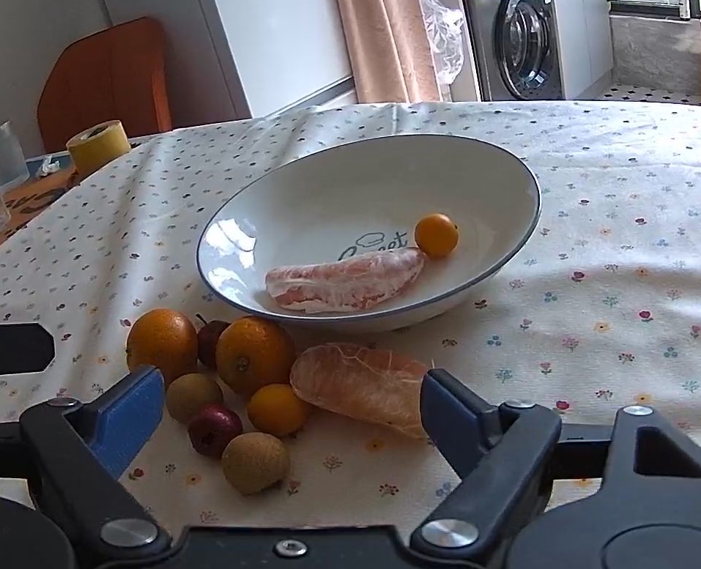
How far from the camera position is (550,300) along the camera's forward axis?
27.4cm

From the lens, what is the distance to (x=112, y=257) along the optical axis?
41.6 centimetres

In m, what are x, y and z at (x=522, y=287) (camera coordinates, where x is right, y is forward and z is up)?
(0.094, 0.287, -0.002)

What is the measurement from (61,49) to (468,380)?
1469mm

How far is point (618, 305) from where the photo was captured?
0.847ft

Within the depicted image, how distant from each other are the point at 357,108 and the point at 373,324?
1.265 ft

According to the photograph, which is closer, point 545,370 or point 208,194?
point 545,370

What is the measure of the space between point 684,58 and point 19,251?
2798mm

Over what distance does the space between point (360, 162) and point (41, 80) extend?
126.8 cm

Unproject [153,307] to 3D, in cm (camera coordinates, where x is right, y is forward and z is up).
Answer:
(-13.1, 35.0, -1.6)

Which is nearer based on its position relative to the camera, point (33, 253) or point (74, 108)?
point (33, 253)

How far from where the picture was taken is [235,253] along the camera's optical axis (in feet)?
1.114

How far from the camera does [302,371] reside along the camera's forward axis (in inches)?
9.55

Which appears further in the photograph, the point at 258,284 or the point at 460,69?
the point at 460,69

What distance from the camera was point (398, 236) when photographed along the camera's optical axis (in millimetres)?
347

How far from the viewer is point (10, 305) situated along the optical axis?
15.50 inches

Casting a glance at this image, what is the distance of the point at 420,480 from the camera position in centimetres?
20.9

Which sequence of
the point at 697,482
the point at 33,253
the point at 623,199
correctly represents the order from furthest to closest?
the point at 33,253
the point at 623,199
the point at 697,482

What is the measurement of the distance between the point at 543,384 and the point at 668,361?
6.2cm

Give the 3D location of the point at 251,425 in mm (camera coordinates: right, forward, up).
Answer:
(-45, 248, -66)

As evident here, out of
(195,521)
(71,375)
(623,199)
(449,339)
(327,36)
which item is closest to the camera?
(195,521)

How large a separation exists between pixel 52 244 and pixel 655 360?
50.5cm

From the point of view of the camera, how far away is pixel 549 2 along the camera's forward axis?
6.025 ft
